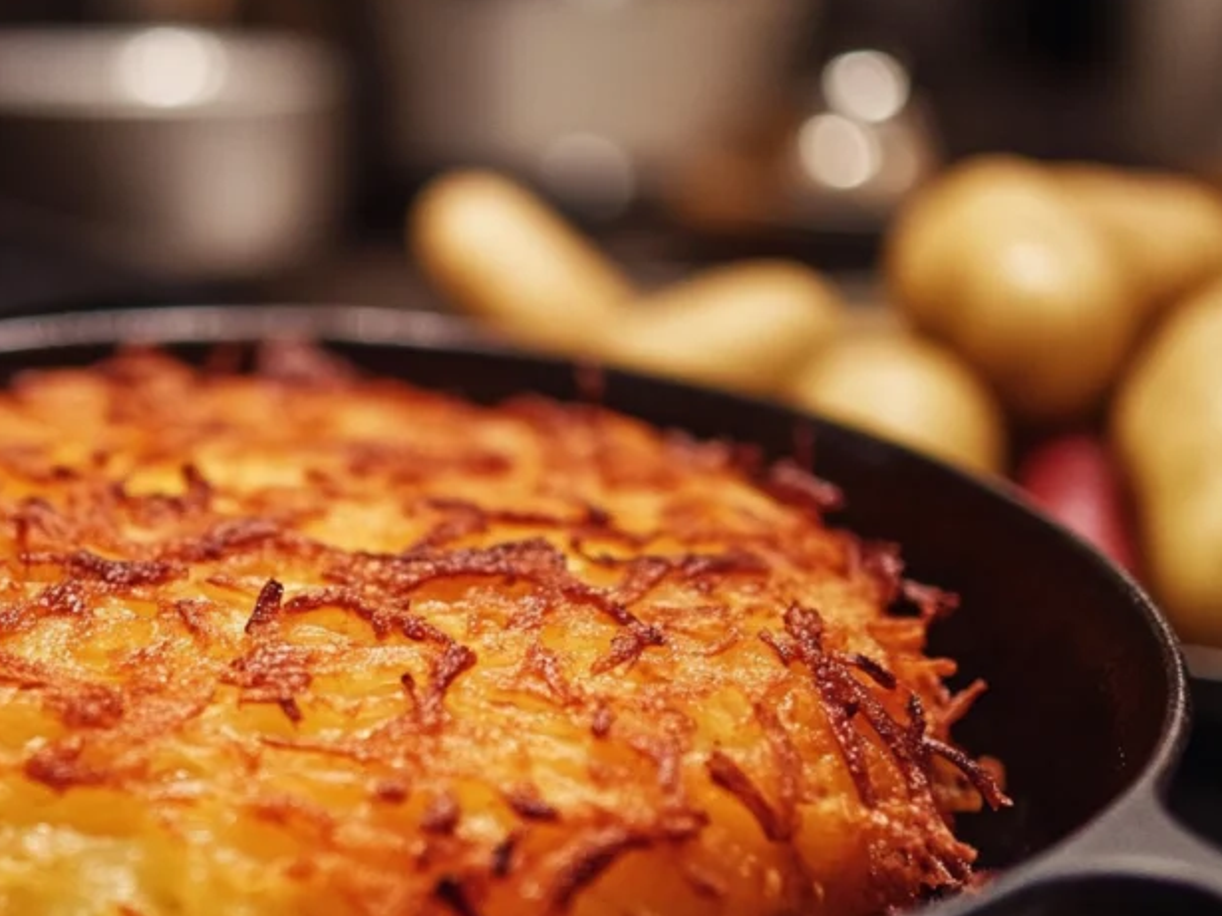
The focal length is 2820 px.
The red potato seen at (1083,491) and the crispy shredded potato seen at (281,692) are 0.224 metres apart.
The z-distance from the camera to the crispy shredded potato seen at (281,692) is 0.404 metres.
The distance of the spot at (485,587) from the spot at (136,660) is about 0.061 metres.
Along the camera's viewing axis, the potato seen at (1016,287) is 0.578 metres out.
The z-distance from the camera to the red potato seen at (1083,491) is 0.559 metres.
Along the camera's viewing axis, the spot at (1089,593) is 0.446 metres out.
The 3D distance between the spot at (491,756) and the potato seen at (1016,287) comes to 0.236 metres.
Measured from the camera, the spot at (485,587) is 0.441 metres away.
